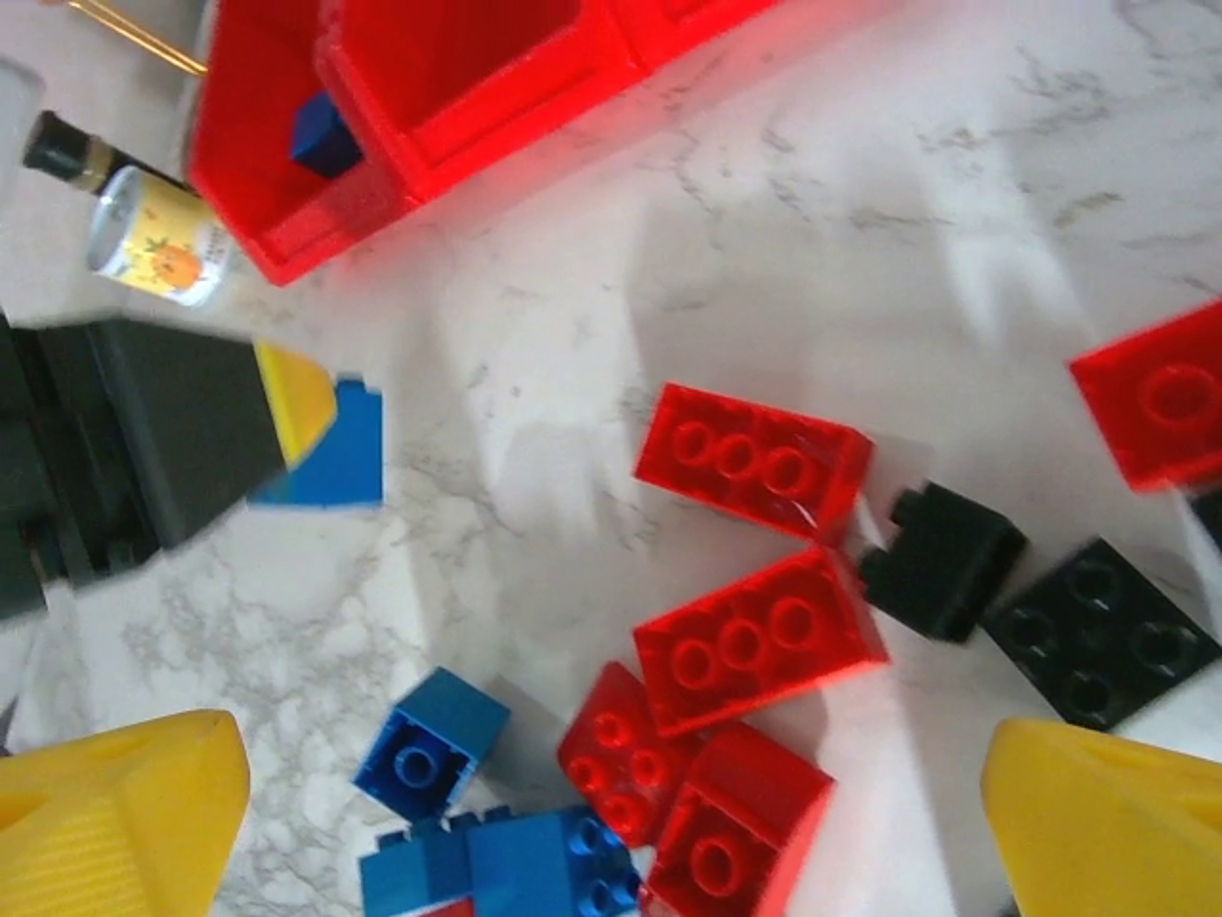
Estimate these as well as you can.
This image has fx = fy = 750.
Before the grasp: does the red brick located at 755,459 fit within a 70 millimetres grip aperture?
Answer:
Yep.
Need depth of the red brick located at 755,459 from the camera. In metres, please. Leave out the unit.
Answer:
0.212
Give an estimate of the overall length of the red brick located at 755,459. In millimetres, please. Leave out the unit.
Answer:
67
